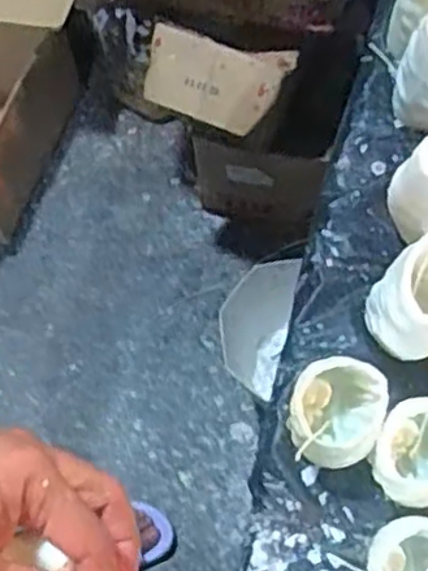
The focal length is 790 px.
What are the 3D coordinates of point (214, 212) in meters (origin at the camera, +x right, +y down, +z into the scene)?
(0.000, -0.130, 1.424)

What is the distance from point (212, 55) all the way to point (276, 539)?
650 millimetres

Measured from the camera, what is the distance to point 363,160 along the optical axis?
0.70 meters

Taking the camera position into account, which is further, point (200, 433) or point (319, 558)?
point (200, 433)

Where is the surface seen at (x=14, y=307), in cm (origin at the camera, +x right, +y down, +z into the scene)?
(-34.7, 3.9, 137.5)

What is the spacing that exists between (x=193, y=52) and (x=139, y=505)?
2.258 ft

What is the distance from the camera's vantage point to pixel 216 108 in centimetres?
102.7

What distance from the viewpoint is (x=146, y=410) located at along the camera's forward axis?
130.6cm

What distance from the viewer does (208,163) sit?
1.37 meters

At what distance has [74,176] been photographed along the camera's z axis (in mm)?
1463

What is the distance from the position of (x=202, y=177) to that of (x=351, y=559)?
907 mm

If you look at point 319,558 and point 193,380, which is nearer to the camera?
point 319,558

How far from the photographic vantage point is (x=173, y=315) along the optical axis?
1374 millimetres

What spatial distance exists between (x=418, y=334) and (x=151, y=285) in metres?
0.88

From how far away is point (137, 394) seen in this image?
51.82 inches

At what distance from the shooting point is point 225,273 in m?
1.39

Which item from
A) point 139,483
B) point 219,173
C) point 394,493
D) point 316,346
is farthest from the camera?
point 219,173

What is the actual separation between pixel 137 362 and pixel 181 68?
0.52 meters

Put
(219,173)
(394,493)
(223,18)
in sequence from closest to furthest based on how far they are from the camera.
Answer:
(394,493) < (223,18) < (219,173)

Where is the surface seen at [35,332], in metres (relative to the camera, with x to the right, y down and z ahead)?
(-0.308, 0.081, 1.360)

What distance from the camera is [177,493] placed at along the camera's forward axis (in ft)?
4.08

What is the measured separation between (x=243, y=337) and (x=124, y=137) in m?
0.51

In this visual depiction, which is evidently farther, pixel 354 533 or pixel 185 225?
pixel 185 225
